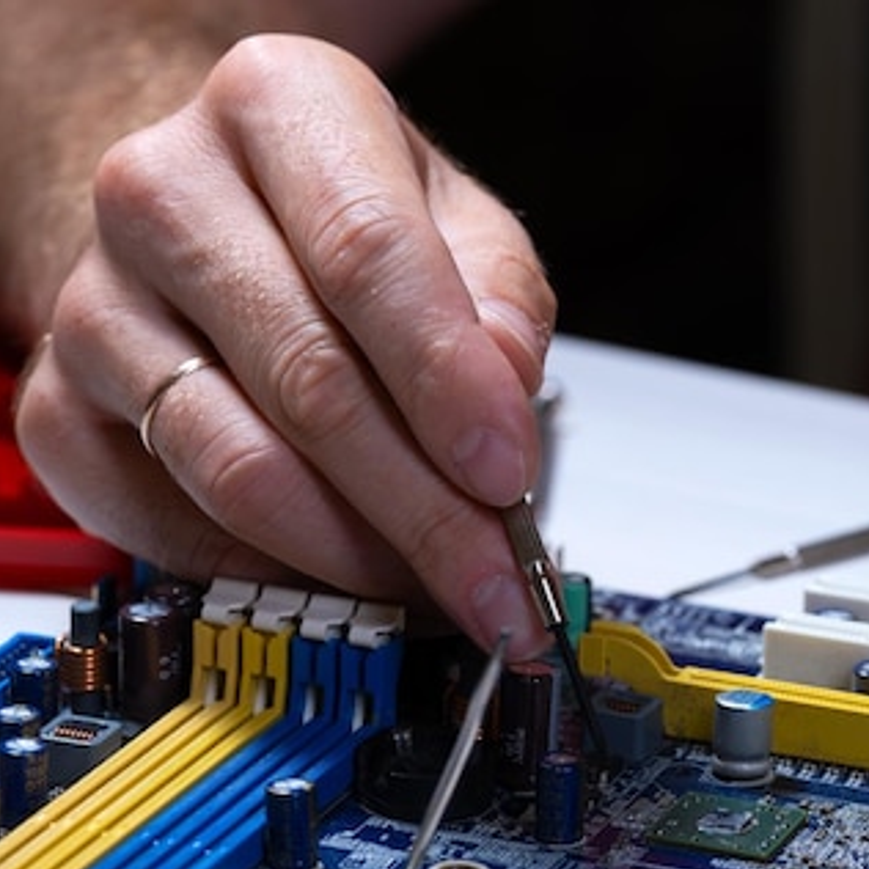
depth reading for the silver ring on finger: 63.3 centimeters
